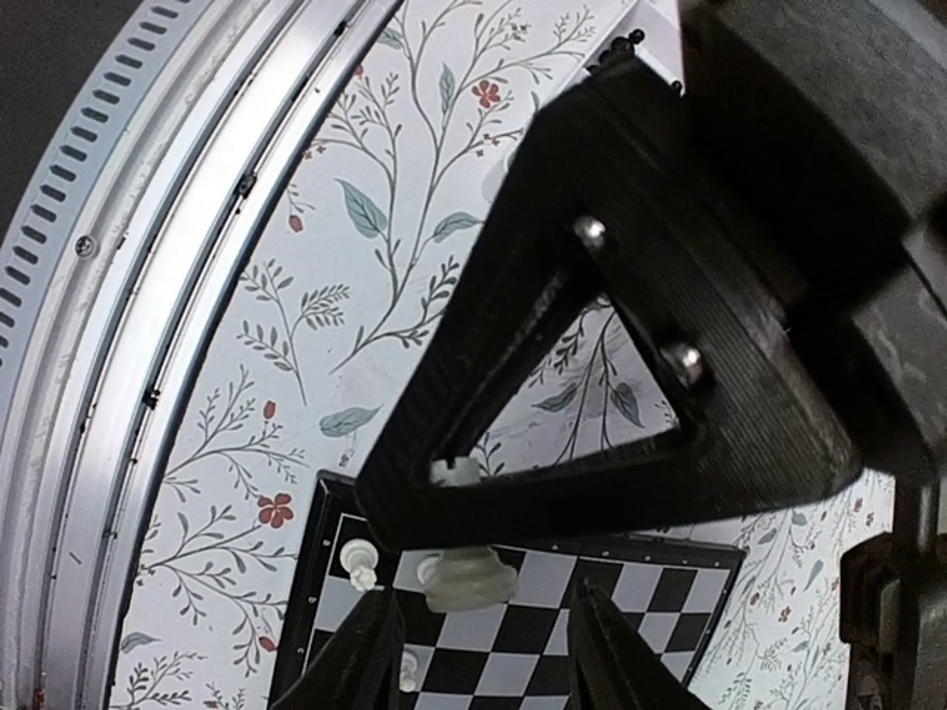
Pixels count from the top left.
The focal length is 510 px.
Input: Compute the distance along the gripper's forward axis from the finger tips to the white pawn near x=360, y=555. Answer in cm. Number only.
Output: 8.9
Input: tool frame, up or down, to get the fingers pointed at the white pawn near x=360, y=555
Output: down
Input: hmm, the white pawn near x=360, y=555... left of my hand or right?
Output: left
